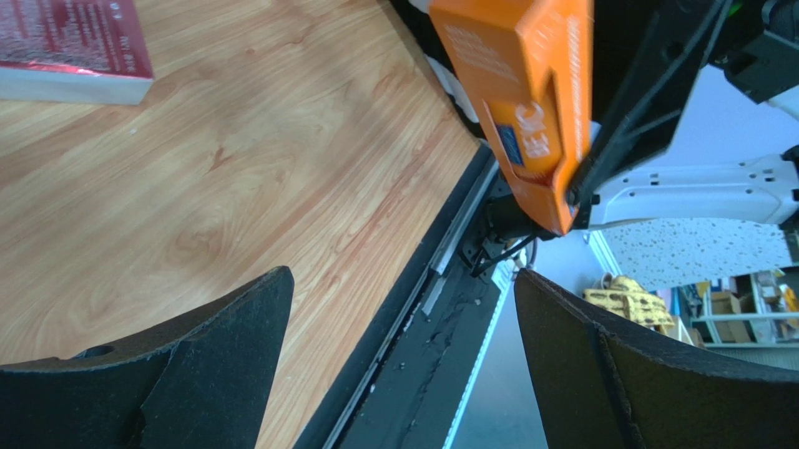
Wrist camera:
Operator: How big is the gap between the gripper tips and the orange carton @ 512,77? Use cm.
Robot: roughly 8.0 centimetres
